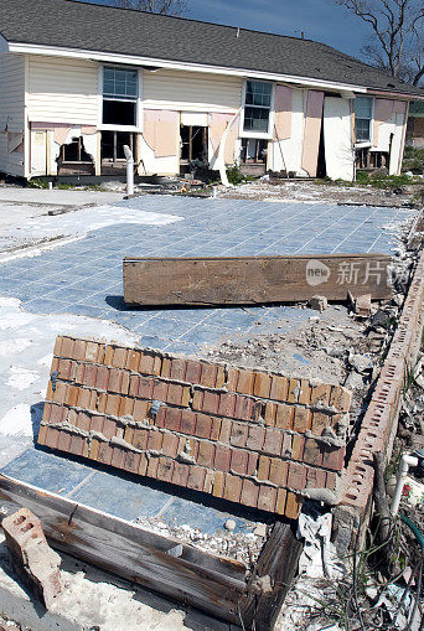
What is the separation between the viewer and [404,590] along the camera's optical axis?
271 centimetres

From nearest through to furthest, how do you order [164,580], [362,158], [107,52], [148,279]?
[164,580]
[148,279]
[107,52]
[362,158]

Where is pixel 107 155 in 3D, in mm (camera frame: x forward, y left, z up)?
(17304, 3167, 4843)

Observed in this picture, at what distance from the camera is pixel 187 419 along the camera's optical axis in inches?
121

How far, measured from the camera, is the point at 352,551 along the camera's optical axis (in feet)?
8.97

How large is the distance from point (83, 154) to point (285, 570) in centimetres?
1582

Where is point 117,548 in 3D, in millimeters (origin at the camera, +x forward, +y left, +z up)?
(2633, 419, -1016)

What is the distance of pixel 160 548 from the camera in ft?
8.70

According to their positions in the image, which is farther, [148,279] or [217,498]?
[148,279]

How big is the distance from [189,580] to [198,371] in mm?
992

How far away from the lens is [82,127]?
638 inches

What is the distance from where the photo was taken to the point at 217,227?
10.1 meters

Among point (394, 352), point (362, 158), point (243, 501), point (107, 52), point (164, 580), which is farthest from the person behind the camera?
point (362, 158)

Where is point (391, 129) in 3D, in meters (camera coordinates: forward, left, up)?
(24.17, -7.32, 7.65)

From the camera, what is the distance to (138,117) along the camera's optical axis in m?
17.2

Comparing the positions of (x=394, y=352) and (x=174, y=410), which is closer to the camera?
(x=174, y=410)

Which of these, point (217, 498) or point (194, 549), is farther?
point (217, 498)

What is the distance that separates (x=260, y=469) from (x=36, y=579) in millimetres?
1136

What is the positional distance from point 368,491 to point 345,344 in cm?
236

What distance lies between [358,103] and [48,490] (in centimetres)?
2269

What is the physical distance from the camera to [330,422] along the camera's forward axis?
2867mm

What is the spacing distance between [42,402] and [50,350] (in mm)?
887

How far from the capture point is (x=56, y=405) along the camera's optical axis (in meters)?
3.38
